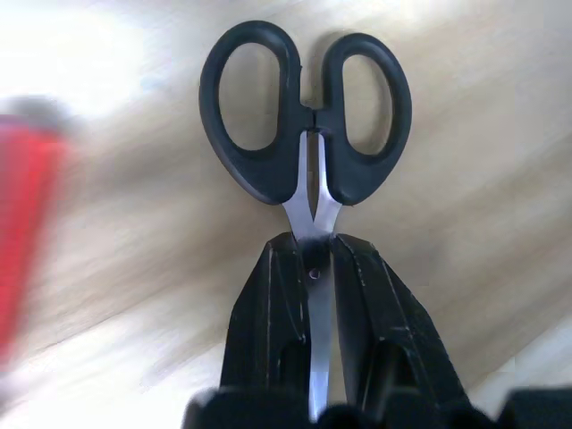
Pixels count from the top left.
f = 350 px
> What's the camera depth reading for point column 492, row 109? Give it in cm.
12.4 centimetres
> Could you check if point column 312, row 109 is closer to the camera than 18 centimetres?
yes
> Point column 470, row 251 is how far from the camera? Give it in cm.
12.0 centimetres
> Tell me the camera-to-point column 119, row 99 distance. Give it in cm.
10.0 centimetres
